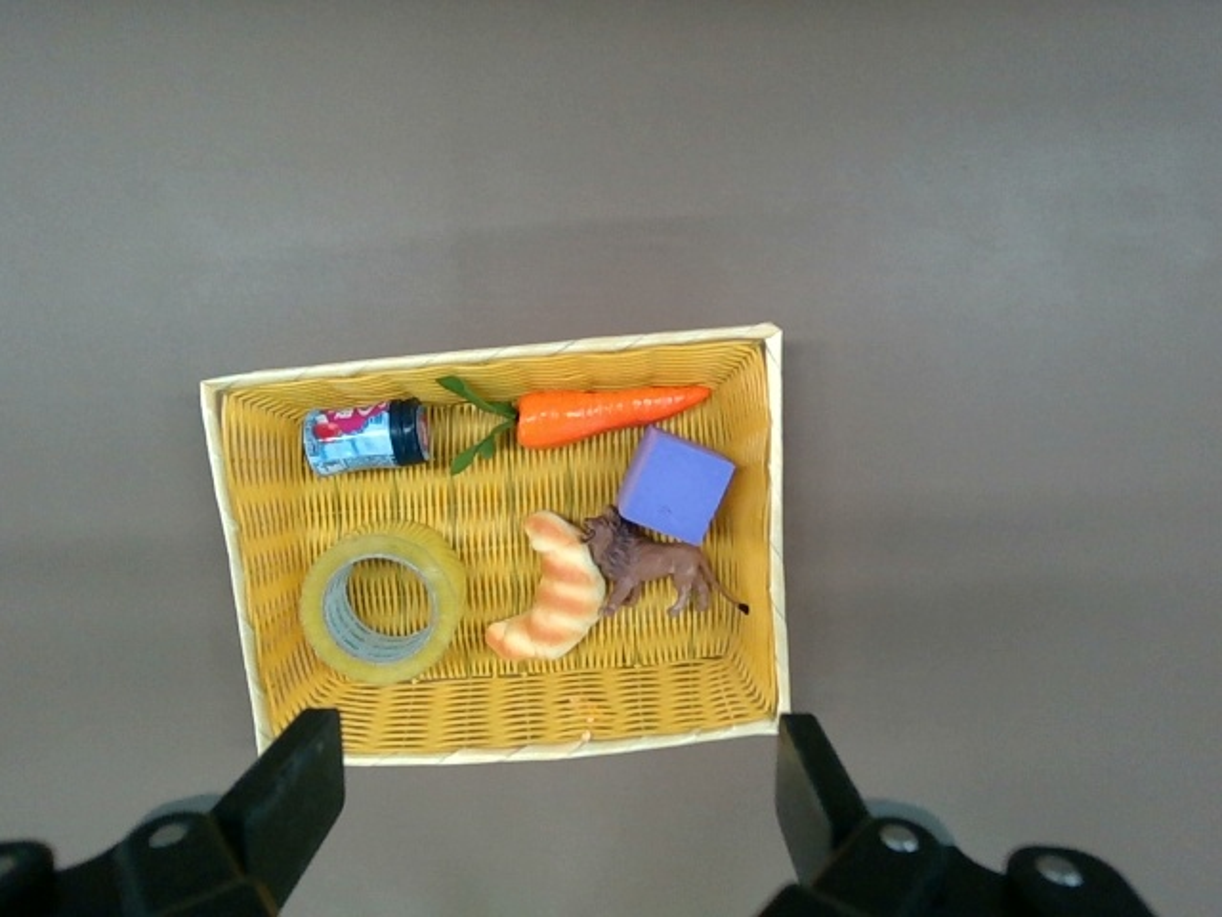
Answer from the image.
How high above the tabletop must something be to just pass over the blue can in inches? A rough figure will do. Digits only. 2
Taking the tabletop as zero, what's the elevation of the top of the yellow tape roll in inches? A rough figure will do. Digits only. 2
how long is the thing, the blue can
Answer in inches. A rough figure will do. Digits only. 3
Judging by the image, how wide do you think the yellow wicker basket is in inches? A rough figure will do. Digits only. 15
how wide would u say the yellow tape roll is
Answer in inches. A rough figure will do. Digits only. 4
